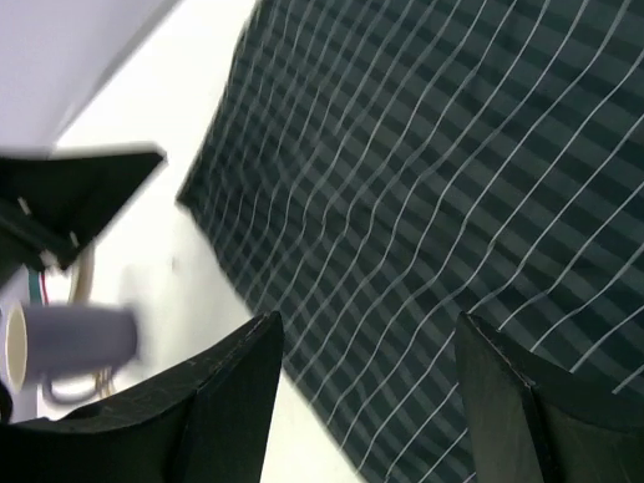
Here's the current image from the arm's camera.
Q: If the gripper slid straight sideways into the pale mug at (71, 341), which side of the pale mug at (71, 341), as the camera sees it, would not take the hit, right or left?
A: left
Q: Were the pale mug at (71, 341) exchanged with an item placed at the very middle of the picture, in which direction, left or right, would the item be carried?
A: left
